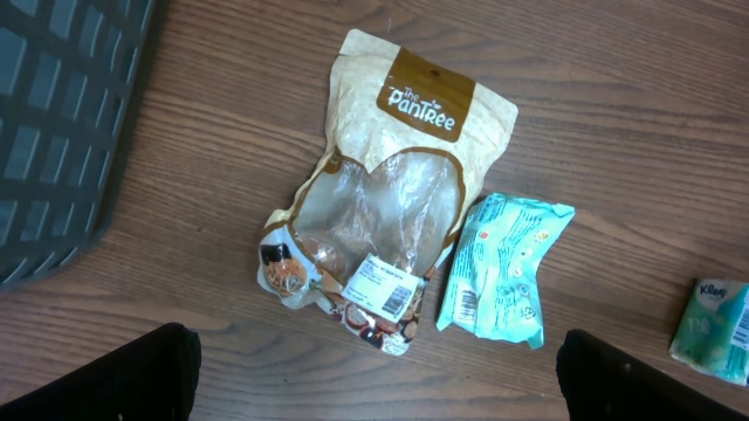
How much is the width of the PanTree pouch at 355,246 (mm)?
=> I'd estimate 119 mm.
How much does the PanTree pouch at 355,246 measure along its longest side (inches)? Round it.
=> I'd put the PanTree pouch at 355,246 at 8 in.
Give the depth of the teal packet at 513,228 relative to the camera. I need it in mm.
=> About 288 mm.
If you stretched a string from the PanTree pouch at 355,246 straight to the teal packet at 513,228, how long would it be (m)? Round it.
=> They're about 0.12 m apart.
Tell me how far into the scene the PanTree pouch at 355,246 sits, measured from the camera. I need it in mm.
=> Roughly 278 mm.
